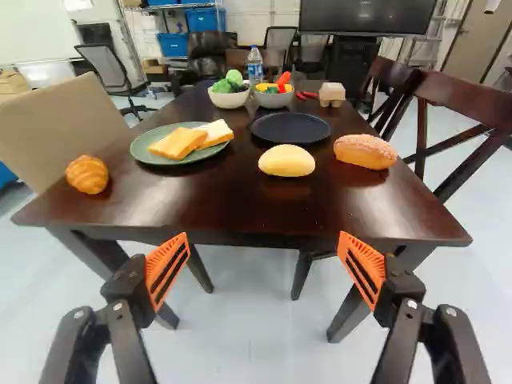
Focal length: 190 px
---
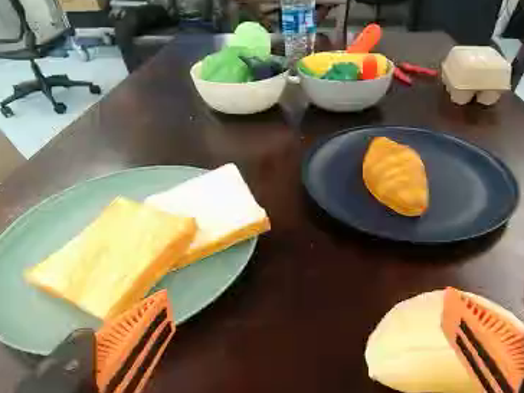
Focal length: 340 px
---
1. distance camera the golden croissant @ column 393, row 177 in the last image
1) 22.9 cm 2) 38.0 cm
2
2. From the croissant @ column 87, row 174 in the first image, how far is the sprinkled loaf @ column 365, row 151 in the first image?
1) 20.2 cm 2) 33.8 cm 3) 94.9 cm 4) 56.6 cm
4
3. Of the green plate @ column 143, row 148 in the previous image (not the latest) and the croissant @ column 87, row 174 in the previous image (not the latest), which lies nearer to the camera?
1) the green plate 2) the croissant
2
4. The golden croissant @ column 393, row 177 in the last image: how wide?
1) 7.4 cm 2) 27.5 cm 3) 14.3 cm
1
